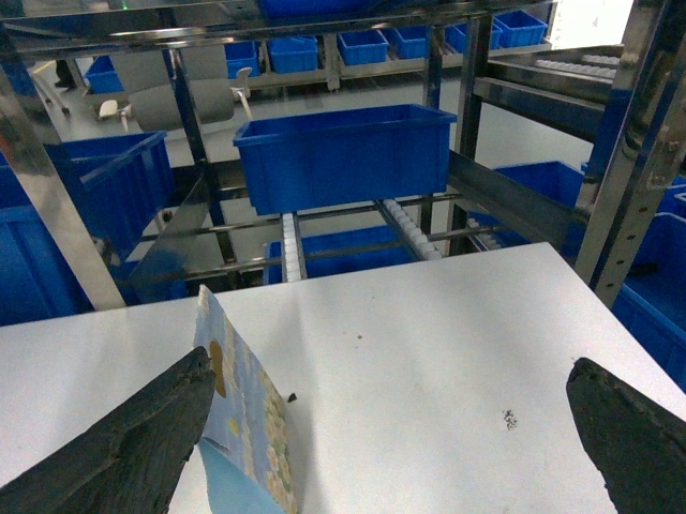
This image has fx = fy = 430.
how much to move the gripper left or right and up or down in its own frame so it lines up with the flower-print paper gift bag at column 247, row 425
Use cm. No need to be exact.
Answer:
8 centimetres to the left, then 15 centimetres down.
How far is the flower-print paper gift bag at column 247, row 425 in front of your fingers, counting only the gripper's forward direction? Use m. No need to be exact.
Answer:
0.11 metres.
